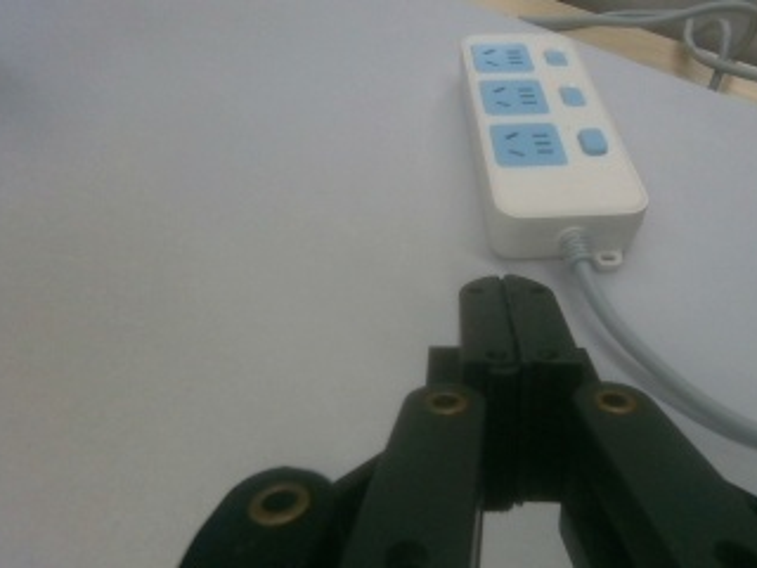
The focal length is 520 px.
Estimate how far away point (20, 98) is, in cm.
31.4
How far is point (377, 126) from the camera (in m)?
0.308
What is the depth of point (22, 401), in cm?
19.4
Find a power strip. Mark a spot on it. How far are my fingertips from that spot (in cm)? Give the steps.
Where the fingertips would meet: pixel (496, 313), depth: about 11.2 cm
Power strip: pixel (559, 176), depth: about 23.7 cm
Forward = object depth - fingertip depth = 23.7 - 11.2 = 12.5 cm
Right of the fingertips: about 3.9 cm
Down from the fingertips: about -5.6 cm
Distance = sqrt(forward^2 + right^2 + down^2) = sqrt(12.5^2 + 3.9^2 + (-5.6)^2) = 14.2 cm
